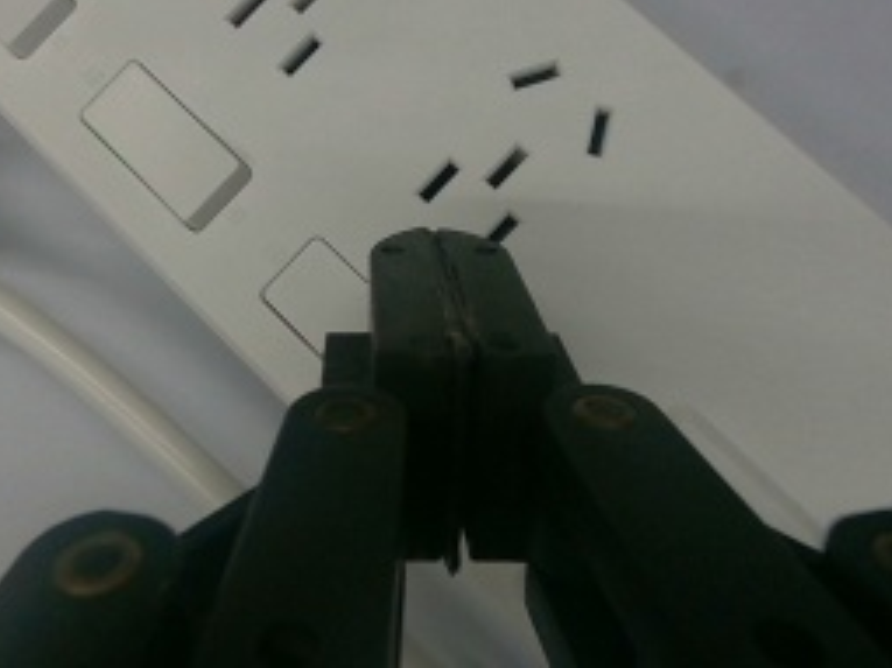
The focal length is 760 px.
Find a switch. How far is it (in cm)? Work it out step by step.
Pixel: (316, 292)
Edge pixels: (292, 330), (351, 271)
Span in the image = sqrt((351 - 292)**2 + (330 - 271)**2) = 83 px
True span ~ 1.3 cm
Depth = focal length * true span / span in the image = 760 * 1.3 / 83 = 11.9 cm
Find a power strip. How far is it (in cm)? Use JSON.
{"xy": [362, 54], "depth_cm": 12.5}
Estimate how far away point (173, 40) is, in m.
0.128
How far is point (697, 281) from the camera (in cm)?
11.6
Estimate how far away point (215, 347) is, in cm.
14.7
